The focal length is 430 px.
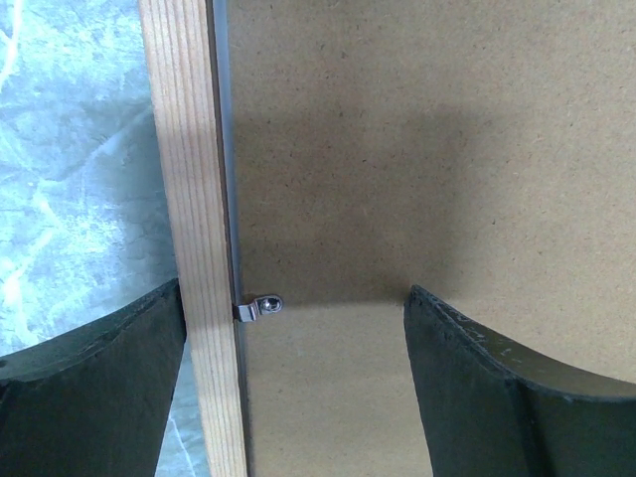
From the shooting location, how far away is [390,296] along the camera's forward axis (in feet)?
0.551

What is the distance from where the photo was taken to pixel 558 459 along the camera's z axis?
5.8cm

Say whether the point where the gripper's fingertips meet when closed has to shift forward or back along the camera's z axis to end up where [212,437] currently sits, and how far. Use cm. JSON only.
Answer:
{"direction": "forward", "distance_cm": 1.9}

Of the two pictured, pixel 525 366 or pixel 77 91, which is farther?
pixel 77 91

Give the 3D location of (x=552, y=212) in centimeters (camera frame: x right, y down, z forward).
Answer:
(8.8, -1.0, 16.1)

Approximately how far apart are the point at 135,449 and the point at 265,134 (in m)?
0.093

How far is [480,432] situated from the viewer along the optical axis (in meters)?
0.082

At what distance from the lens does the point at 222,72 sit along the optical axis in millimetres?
121

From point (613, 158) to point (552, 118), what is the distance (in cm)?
3.1

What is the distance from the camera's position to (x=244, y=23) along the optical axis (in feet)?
0.381

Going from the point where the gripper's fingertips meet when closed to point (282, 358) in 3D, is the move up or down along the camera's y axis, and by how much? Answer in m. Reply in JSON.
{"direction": "down", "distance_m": 0.030}

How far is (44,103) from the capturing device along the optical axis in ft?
0.384

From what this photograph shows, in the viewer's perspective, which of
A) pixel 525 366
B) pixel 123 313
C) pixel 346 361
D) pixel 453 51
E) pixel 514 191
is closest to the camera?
pixel 525 366

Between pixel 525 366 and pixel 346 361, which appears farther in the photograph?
pixel 346 361

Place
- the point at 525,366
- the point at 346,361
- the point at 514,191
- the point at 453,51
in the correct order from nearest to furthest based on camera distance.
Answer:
the point at 525,366
the point at 453,51
the point at 514,191
the point at 346,361

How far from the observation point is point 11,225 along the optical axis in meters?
0.130

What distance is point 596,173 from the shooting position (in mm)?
156

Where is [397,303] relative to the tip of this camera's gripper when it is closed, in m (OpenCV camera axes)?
(0.038, 0.007, 0.020)

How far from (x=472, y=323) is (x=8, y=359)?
0.330 ft

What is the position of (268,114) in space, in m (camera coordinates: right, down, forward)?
(-0.015, -0.037, 0.130)

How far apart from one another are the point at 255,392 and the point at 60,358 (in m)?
0.110

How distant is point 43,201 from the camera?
0.129 metres

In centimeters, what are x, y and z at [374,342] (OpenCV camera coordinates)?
(2.3, 4.3, 17.7)

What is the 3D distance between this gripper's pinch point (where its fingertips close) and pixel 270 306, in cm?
1.7

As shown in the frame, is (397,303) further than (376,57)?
Yes

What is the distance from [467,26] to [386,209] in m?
0.062
